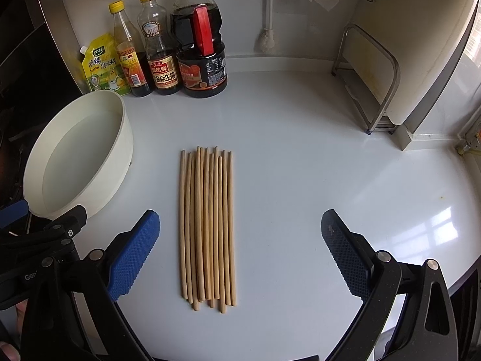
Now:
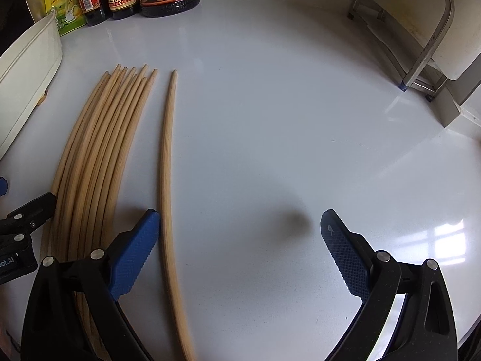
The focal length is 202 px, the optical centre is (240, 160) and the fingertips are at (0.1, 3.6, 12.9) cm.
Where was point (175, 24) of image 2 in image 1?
[212, 102]
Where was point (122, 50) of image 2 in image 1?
[174, 123]
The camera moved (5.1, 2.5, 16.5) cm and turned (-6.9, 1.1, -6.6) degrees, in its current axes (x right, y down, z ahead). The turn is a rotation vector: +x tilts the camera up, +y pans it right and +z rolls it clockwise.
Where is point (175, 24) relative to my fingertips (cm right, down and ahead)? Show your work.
Same point in image 1: (212, 102)
Lens distortion: too large to triangulate
Depth by eye ≈ 21.9 cm
Right of the camera ≈ -8.8 cm
Down from the camera ≈ -18.5 cm
Offset = (right, down, depth) − fingertips = (-8.8, -18.5, 21.9) − (0.1, 3.6, 12.9) = (-8.9, -22.1, 9.0) cm
Would closing now pinch that exact spot? no
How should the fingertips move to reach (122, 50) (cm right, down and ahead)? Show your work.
Same point in image 1: (174, 123)
Lens distortion: too large to triangulate
Depth by eye ≈ 19.2 cm
Right of the camera ≈ -14.8 cm
Down from the camera ≈ -13.7 cm
Offset = (right, down, depth) − fingertips = (-14.8, -13.7, 19.2) − (0.1, 3.6, 12.9) = (-14.9, -17.3, 6.3) cm
Would closing now pinch that exact spot? no
